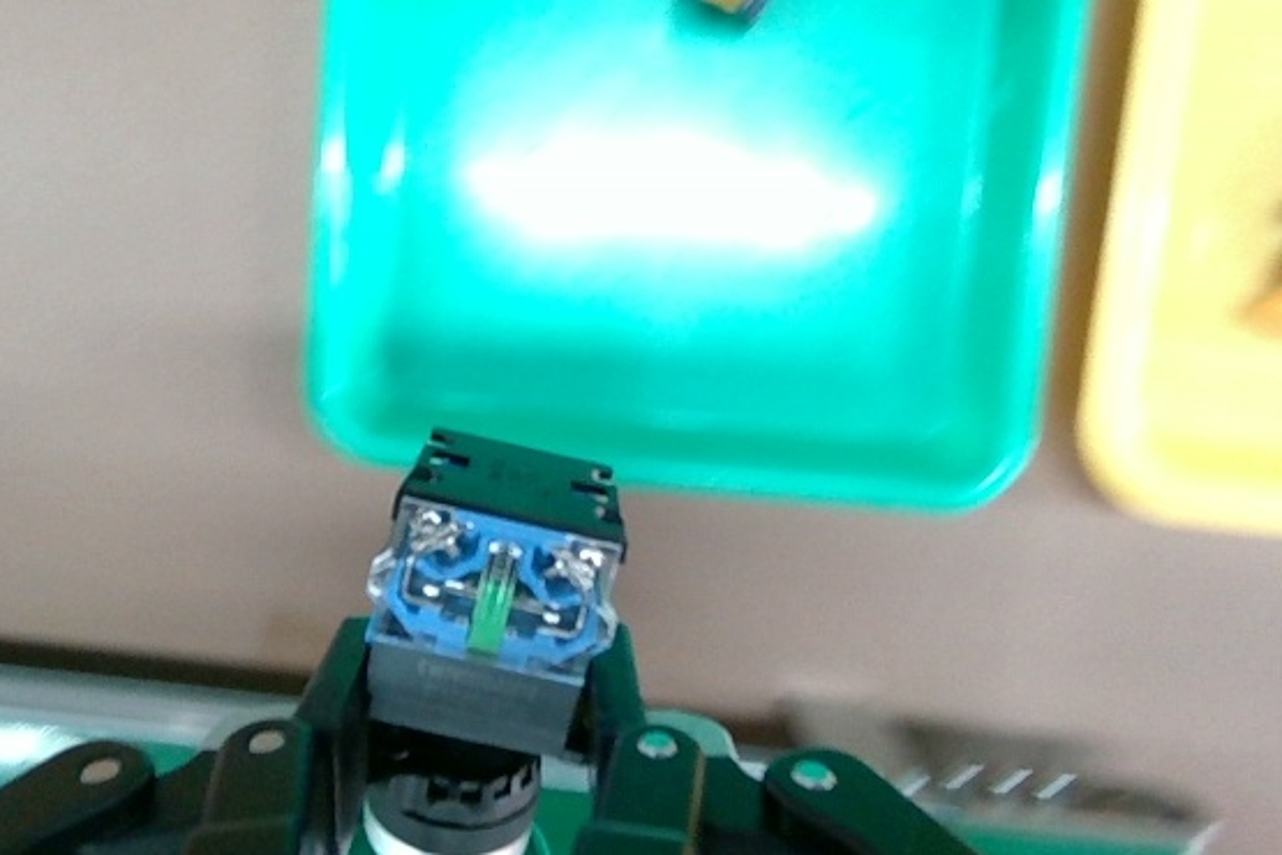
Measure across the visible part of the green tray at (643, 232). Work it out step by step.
Physical size: about 24.9 cm
Edges: (325, 109), (1068, 153)
Size in the image = sqrt((1068 - 325)^2 + (153 - 109)^2) = 744 px
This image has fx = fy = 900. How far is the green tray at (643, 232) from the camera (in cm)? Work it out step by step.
Distance from the camera = focal length * physical size / size in the image = 900 * 24.9 / 744 = 30.1 cm
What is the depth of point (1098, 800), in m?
0.28
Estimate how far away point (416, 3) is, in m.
0.32
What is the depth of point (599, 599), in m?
0.14
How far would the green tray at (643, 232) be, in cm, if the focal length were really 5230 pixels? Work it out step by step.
Distance from the camera = focal length * physical size / size in the image = 5230 * 24.9 / 744 = 175.0 cm
